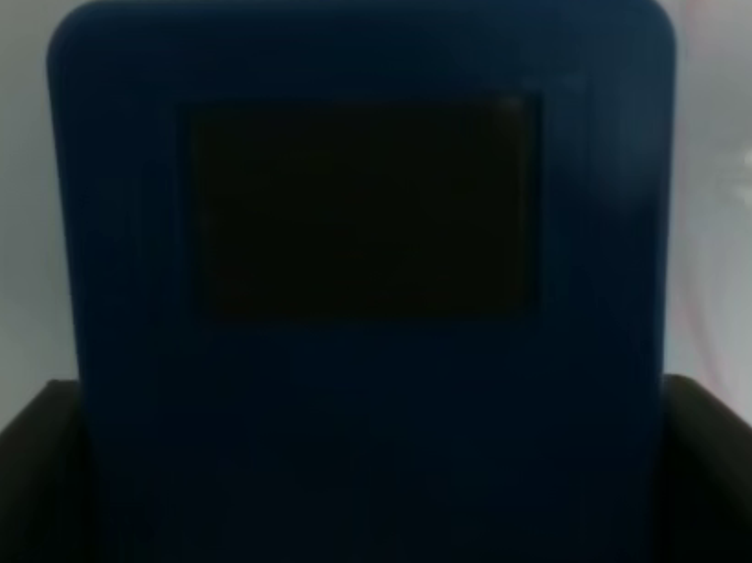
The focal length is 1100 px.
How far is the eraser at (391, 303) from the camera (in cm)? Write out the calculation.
True size ≈ 5.2 cm
Endpoints: (72, 303), (663, 303)
Size in the image = 663 - 72 = 591 px
Distance = focal length · true size / size in the image = 1100 · 5.2 / 591 = 9.7 cm
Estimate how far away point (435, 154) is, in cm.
9.5
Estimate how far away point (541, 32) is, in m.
0.093
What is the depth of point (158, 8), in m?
0.094
